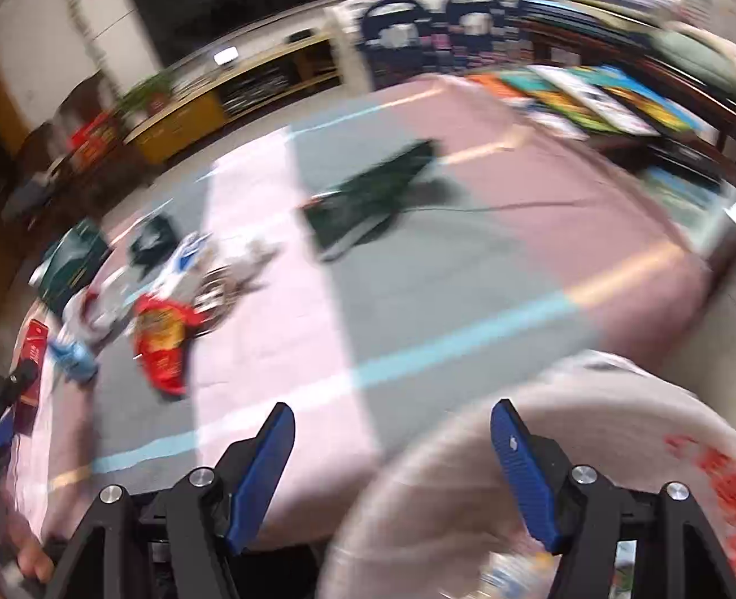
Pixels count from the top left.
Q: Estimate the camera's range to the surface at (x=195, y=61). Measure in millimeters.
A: 1862mm
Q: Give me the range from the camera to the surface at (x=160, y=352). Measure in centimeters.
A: 25.6cm
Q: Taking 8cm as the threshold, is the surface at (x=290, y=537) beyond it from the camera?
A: yes
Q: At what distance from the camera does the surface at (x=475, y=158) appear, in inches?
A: 13.1in
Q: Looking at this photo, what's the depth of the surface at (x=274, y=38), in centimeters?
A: 194.4cm
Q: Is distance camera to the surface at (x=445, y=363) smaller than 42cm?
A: yes
